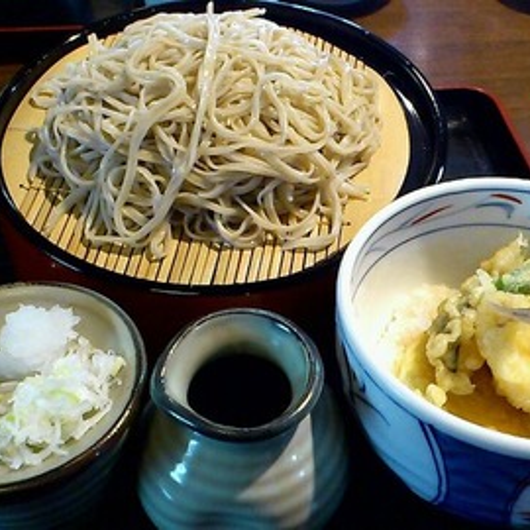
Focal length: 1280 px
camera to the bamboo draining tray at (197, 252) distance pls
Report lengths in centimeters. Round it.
The depth is 60 centimeters.

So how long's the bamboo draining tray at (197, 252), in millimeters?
180 millimeters.

